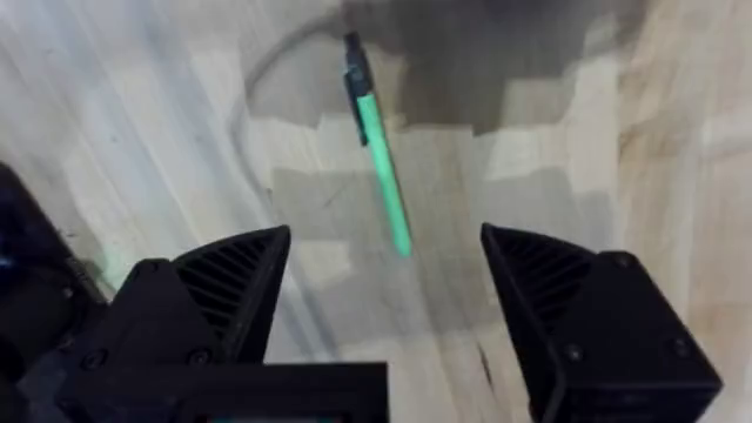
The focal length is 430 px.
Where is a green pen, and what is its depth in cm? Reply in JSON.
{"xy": [358, 82], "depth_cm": 23.9}
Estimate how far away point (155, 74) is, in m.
0.253
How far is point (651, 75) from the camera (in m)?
0.236
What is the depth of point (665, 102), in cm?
24.2
